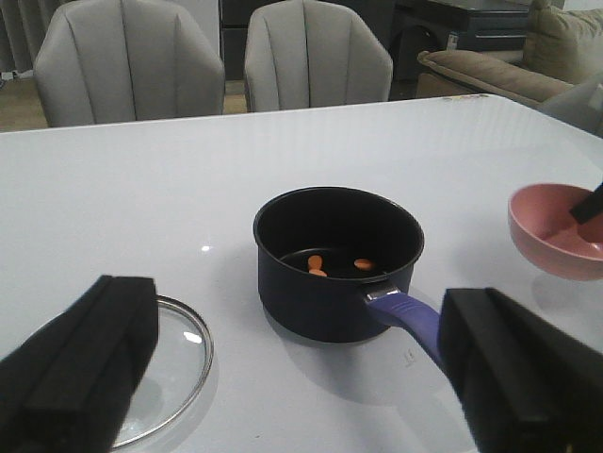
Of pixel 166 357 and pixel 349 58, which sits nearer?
pixel 166 357

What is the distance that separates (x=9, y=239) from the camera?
56.0 centimetres

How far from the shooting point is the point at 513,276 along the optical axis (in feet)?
1.754

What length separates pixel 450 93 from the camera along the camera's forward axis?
171.7 centimetres

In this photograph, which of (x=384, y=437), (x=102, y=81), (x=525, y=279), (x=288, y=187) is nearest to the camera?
(x=384, y=437)

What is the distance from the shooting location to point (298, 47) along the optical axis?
1.387 metres

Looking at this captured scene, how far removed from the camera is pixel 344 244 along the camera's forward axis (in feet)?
1.794

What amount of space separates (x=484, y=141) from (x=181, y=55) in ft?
2.709

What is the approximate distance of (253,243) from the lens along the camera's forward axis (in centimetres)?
57.1

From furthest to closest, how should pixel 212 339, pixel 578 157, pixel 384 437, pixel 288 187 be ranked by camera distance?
pixel 578 157
pixel 288 187
pixel 212 339
pixel 384 437

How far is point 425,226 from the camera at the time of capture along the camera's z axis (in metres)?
0.621

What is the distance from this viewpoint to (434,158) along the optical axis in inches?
32.31

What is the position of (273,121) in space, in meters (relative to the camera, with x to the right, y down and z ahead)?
(-0.059, -0.173, 0.944)

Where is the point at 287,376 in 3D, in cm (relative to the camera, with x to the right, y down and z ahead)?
(-1.3, 14.8, 40.5)

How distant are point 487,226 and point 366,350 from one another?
29.0 cm

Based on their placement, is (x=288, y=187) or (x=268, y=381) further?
(x=288, y=187)

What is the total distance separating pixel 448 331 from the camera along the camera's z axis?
100 millimetres

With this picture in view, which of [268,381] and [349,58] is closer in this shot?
[268,381]

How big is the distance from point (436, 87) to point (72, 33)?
4.113ft

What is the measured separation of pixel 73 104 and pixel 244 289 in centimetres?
92.1

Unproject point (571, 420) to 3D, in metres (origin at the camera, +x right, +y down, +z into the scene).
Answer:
(0.041, 0.032, 0.071)

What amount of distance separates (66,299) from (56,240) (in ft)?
0.377

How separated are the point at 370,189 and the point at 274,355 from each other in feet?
1.162
